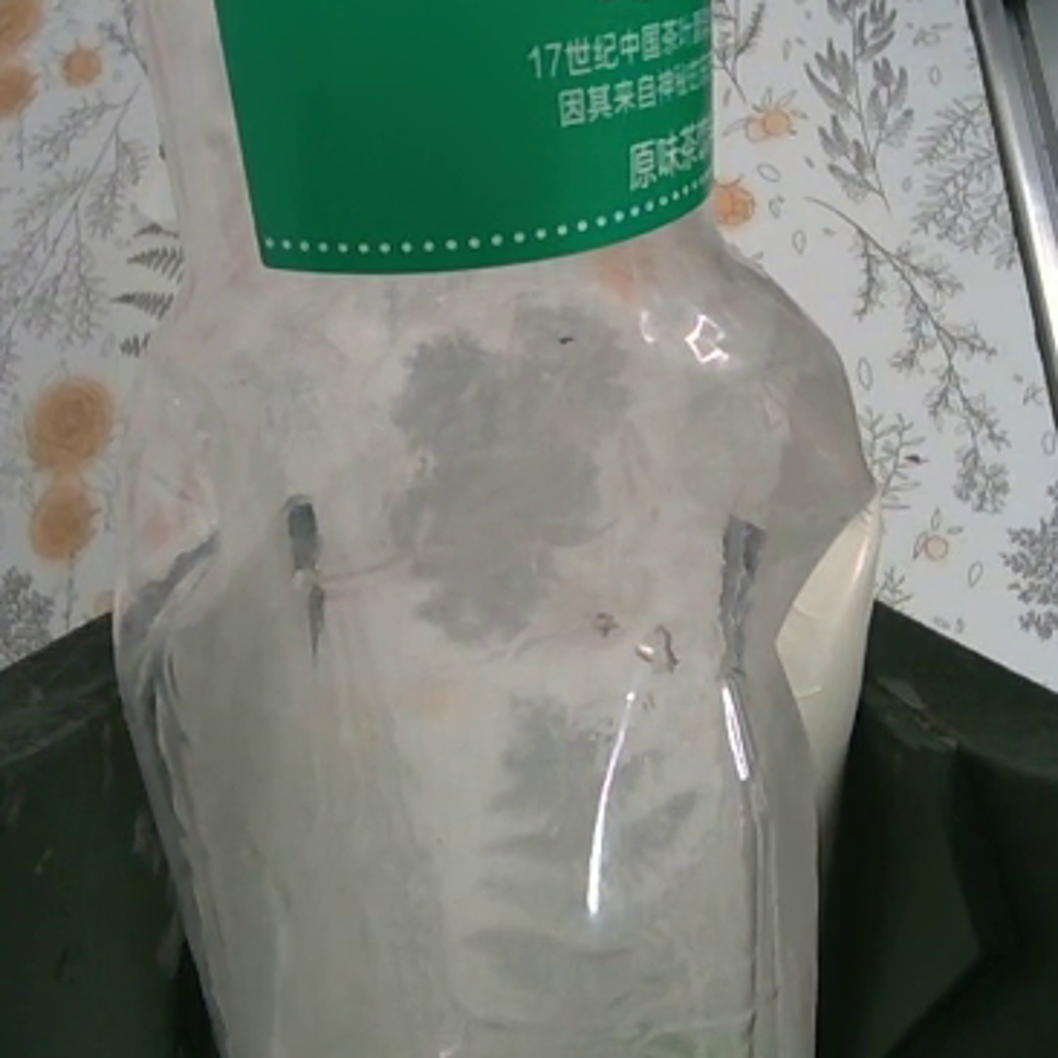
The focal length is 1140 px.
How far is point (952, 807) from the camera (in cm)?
7.0
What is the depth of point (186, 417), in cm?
8.1
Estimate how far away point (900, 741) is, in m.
0.077
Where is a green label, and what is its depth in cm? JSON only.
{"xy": [466, 1], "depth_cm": 6.3}
